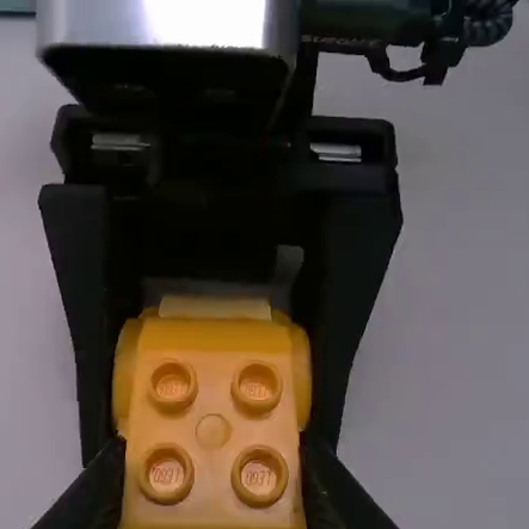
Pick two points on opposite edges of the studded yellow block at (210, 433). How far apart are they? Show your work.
Actual size ≈ 3.6 cm
Endpoints: (118, 433), (300, 433)
Size in pixels = 300 - 118 = 182 px
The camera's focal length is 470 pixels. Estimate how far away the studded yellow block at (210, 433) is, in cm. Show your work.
Depth = focal length · actual size / size in pixels = 470 · 3.6 / 182 = 9.3 cm
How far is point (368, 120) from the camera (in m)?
0.13
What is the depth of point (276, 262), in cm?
18.6
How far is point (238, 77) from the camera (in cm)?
8.5
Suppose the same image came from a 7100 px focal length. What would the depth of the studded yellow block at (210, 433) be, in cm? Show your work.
Depth = focal length · actual size / size in pixels = 7100 · 3.6 / 182 = 140.4 cm
